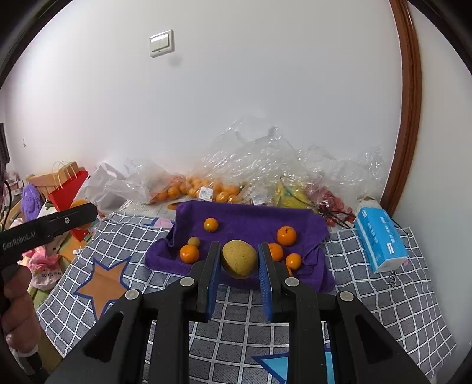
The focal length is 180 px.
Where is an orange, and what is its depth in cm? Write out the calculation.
Position in the image: (286, 235)
Opposite edges: (276, 236), (296, 236)
Span in pixels = 296 − 276 = 20 px
Actual span ≈ 4.3 cm
Distance = focal length × actual span / span in pixels = 180 × 4.3 / 20 = 38.7 cm
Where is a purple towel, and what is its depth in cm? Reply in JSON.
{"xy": [251, 224], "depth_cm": 44.7}
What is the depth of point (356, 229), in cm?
38.3
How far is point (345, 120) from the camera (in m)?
0.438
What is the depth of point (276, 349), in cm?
20.7
